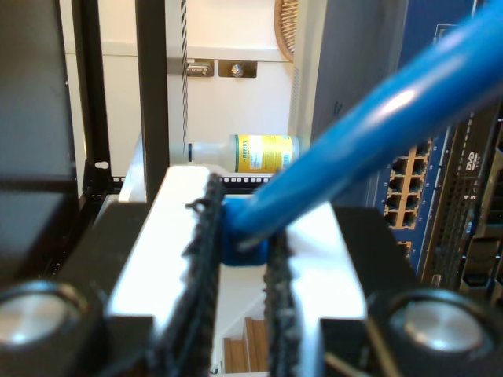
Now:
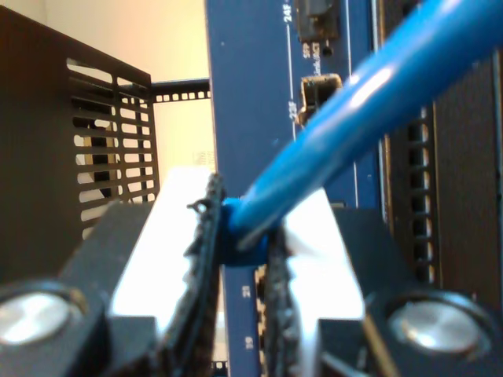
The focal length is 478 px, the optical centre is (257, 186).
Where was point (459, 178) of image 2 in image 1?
[479, 132]
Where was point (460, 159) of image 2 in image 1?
[481, 126]
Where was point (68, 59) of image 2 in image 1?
out of view
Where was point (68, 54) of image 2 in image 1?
out of view
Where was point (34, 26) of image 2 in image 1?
out of view
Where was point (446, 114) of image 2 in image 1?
[481, 108]
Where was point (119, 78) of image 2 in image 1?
out of view
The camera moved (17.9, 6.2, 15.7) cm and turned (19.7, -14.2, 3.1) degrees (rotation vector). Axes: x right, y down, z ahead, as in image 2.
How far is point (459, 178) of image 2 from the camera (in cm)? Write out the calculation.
In image 1: (479, 132)
Lens distortion: small
With the camera's turn undone = (479, 132) rotated by (-19.7, 14.2, -3.1) degrees = (653, 286)
Disparity in x = 653 − 459 = 194 px
Pixels from centre = 653 − 257 = 396 px
Depth = (focal length × move right − pixels from centre × move ahead) / disparity = (478 × 17.9 − 396 × 15.7) / 194 = (8556.2 − 6217.2) / 194 = 2339 / 194 = 12.1 cm
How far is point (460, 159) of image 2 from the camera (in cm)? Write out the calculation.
In image 1: (481, 126)
Lens distortion: small
With the camera's turn undone = (481, 126) rotated by (-19.7, 14.2, -3.1) degrees = (654, 279)
Disparity in x = 654 − 460 = 194 px
Pixels from centre = 654 − 257 = 397 px
Depth = (focal length × move right − pixels from centre × move ahead) / disparity = (478 × 17.9 − 397 × 15.7) / 194 = (8556.2 − 6232.9) / 194 = 2323.3 / 194 = 12.0 cm
